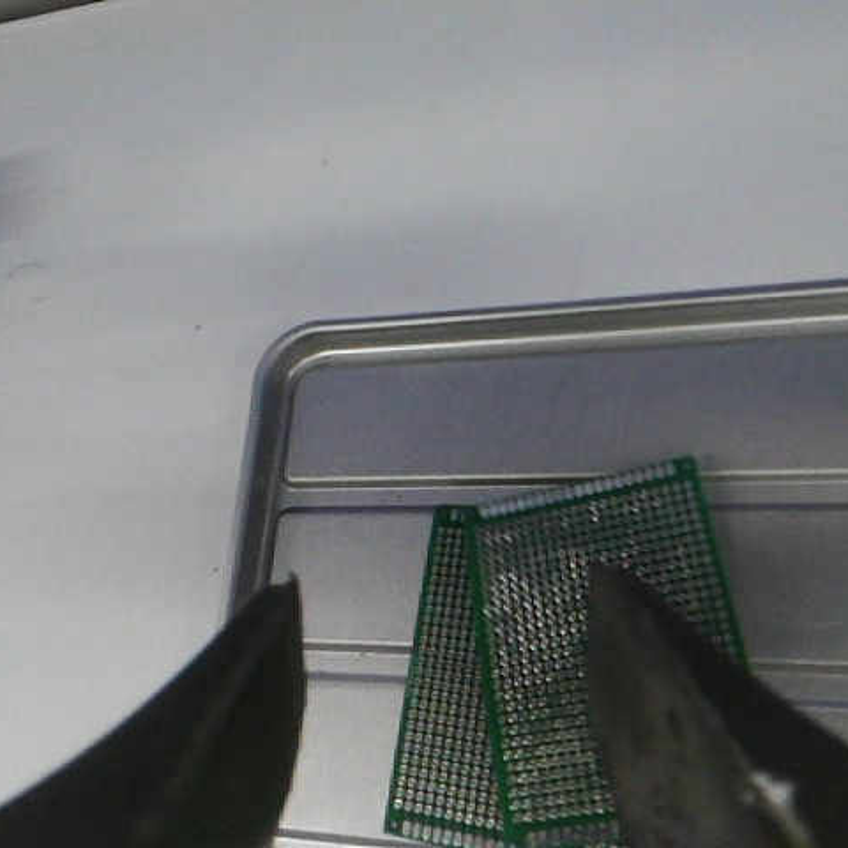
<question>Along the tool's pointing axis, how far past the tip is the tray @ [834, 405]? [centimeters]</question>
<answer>Looks like 10.6 centimeters.</answer>
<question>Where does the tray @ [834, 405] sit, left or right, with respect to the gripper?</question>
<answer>right</answer>
